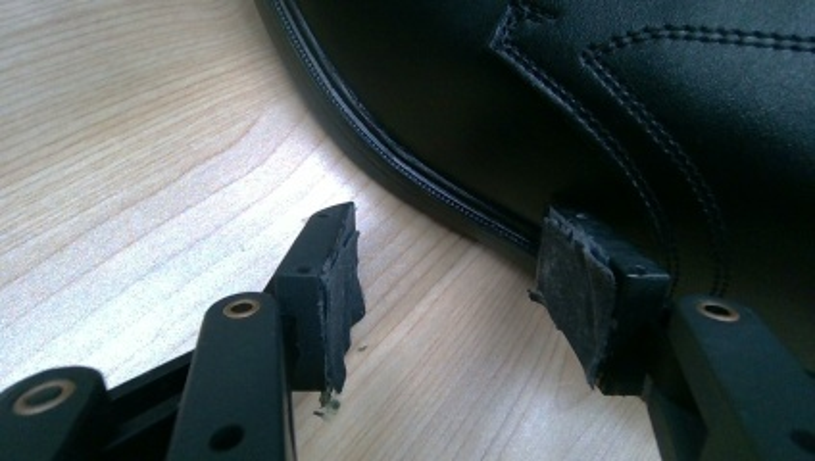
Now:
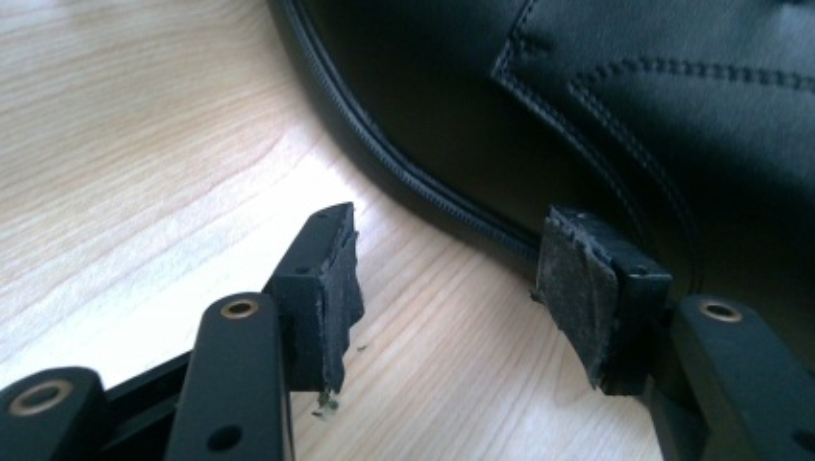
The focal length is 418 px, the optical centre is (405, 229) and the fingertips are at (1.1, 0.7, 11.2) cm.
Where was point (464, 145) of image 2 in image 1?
[459, 127]
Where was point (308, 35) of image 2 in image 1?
[286, 3]
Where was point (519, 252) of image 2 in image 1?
[520, 245]
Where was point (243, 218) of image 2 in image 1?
[216, 208]
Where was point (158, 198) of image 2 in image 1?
[120, 187]
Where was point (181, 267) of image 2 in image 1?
[147, 264]
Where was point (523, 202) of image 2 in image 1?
[525, 191]
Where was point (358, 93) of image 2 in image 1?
[341, 68]
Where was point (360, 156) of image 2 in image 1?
[346, 140]
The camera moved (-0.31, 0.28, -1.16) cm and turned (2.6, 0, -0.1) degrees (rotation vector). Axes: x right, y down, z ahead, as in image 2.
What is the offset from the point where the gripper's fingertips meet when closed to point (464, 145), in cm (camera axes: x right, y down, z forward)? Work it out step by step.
Same point in image 1: (459, 127)
Lens distortion: small
Corrected for the turn = (459, 127) rotated by (-2.6, 0, 0.1) degrees = (459, 147)
Shift in x = 459 - 464 = -5 px, too small to triangulate
Depth: about 12.1 cm
Right of the camera = (x - centre x) * depth / focal length = (464 - 405) * 12.1 / 418 = 1.7 cm
Down from the camera = (y - centre y) * depth / focal length = (145 - 229) * 12.1 / 418 = -2.4 cm
From the fingertips = (right, down, depth) - fingertips = (1.7, -2.4, 12.1) - (1.1, 0.7, 11.2) = (0.6, -3.1, 0.9) cm
If I closed now, would that point be between the fingertips? no
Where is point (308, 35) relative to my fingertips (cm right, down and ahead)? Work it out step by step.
Same point in image 1: (286, 3)
Lens distortion: small
Corrected for the turn = (286, 3) rotated by (-2.6, 0, 0.1) degrees = (289, 27)
Shift in x = 289 - 308 = -19 px
Pixels from centre = 289 - 405 = -116 px
Depth = (focal length * move right - pixels from centre * move ahead) / shift = (418 * (-0.31) - (-116) * (-1.16)) / (-19) = (-129.58 - 134.56) / (-19) = -264.14 / (-19) = 13.9 cm
Right of the camera = (x - centre x) * depth / focal length = (308 - 405) * 13.9 / 418 = -3.2 cm
Down from the camera = (y - centre y) * depth / focal length = (35 - 229) * 13.9 / 418 = -6.5 cm
From the fingertips = (right, down, depth) - fingertips = (-3.2, -6.5, 13.9) - (1.1, 0.7, 11.2) = (-4.3, -7.2, 2.7) cm
If I closed now, would that point be between the fingertips? no
